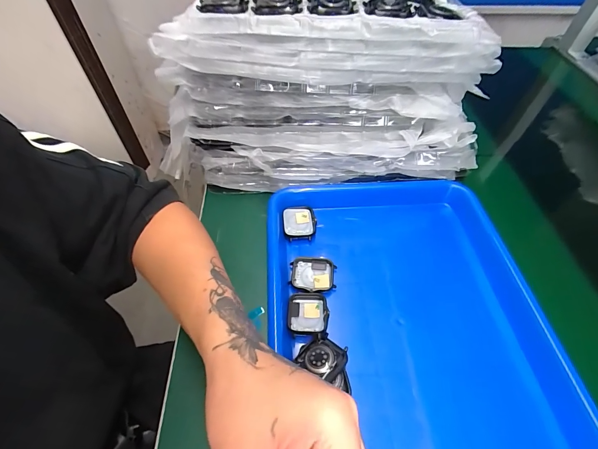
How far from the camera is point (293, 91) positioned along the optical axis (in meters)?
0.334

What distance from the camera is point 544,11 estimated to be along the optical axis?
1031mm

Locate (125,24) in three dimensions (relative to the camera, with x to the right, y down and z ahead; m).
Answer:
(-0.650, -0.749, 1.154)

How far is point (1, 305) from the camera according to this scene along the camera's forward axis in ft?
0.747

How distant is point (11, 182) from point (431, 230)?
426 mm

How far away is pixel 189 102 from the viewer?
35.3cm

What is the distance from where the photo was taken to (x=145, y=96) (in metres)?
1.361

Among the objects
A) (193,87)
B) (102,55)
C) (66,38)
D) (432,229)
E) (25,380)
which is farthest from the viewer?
(102,55)

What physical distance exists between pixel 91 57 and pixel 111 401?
112.6cm

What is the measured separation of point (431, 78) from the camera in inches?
12.49

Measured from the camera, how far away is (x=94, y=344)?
30.9cm

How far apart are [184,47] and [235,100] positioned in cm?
6.9

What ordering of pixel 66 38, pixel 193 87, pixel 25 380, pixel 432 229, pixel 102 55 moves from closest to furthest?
pixel 25 380
pixel 193 87
pixel 432 229
pixel 66 38
pixel 102 55

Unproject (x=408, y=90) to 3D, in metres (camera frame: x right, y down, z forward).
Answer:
(0.117, -0.143, 0.329)

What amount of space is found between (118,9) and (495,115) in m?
1.276

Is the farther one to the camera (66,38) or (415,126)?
(66,38)

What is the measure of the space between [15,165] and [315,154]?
271 millimetres

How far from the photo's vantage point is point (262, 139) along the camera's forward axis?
1.182 ft

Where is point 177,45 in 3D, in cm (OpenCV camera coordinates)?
(-12.2, -18.0, 30.9)

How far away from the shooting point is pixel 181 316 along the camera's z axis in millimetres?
235

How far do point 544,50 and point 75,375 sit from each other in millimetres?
1023

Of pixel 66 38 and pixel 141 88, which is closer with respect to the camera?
pixel 66 38

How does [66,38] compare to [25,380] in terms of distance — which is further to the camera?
[66,38]
